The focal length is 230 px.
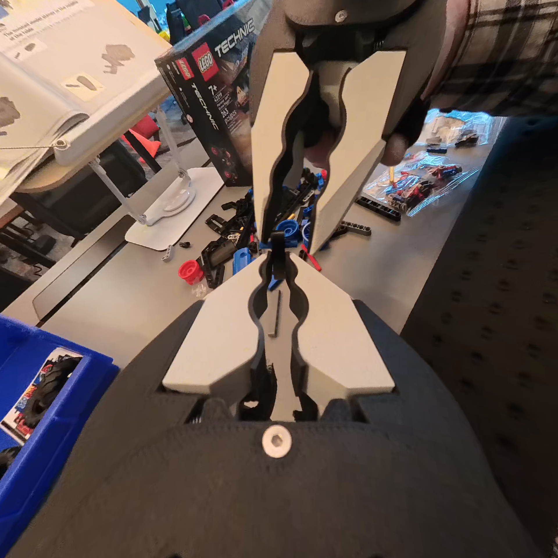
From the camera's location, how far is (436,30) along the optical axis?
10.4cm

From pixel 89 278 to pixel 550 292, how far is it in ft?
2.075

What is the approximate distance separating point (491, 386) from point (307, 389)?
154 mm

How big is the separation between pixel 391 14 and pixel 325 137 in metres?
0.067

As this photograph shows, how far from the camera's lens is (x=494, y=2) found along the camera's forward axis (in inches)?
6.17

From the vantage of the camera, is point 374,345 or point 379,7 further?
point 379,7

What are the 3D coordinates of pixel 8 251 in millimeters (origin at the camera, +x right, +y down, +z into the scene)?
(-3255, -331, 2818)

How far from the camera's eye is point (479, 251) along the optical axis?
0.655 ft

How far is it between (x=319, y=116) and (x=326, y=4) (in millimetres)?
48

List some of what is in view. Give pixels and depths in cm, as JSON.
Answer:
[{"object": "shiny metal screw", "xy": [276, 441], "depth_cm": 5.2}, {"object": "box", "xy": [211, 99], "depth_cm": 31.7}]

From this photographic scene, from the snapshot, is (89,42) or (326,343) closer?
(326,343)

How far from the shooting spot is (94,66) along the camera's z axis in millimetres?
329

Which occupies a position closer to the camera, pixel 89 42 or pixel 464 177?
pixel 464 177

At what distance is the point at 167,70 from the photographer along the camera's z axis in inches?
12.12

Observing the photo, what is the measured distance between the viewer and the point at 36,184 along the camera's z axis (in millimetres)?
282

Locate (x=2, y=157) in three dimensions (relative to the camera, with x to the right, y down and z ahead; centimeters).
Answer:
(-31.8, -14.0, 26.9)

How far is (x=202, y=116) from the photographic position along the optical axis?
0.342m

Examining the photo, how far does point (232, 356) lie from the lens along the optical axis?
72 mm
